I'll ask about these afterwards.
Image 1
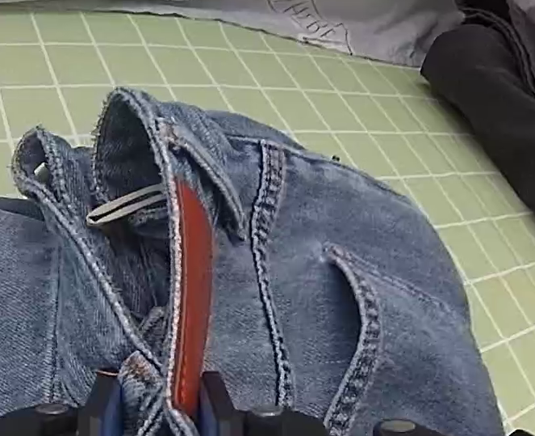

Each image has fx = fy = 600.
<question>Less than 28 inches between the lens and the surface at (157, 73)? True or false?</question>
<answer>True.</answer>
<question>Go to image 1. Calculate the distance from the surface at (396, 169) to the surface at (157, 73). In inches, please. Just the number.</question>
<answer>7.3</answer>
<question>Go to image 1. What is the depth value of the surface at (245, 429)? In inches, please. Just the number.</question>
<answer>4.1</answer>
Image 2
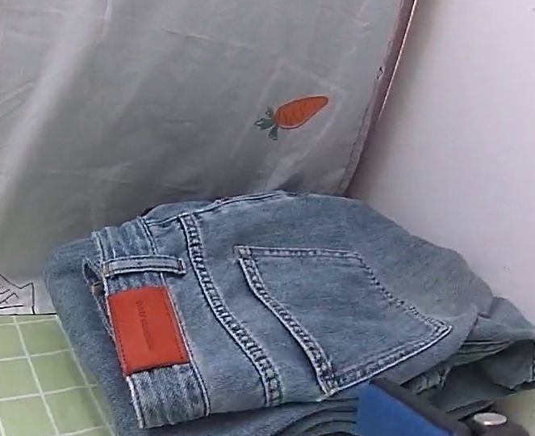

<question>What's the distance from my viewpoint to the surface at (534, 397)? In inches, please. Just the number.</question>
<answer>18.6</answer>
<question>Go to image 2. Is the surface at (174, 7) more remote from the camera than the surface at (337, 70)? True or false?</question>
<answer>False.</answer>
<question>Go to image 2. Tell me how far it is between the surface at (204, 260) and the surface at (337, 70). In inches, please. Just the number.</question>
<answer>9.1</answer>
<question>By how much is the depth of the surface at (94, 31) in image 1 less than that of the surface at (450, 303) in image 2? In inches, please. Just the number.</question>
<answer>2.6</answer>
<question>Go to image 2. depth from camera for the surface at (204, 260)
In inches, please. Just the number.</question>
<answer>16.6</answer>
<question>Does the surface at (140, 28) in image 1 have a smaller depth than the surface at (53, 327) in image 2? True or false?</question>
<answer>True.</answer>
